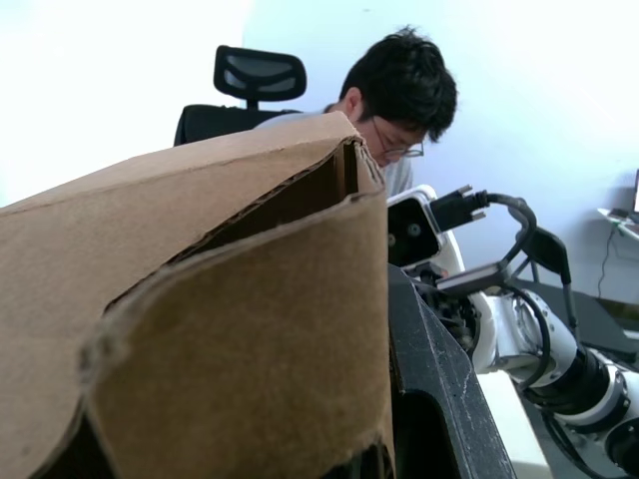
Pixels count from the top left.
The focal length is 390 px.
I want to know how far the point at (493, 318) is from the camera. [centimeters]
24.3 cm

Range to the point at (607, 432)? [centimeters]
31.9 cm

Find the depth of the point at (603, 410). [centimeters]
31.3 cm

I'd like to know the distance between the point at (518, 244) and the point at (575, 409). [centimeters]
17.8 cm

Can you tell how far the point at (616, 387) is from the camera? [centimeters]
31.6 cm

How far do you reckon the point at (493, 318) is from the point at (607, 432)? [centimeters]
18.6 cm

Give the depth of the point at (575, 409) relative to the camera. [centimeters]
31.5 cm

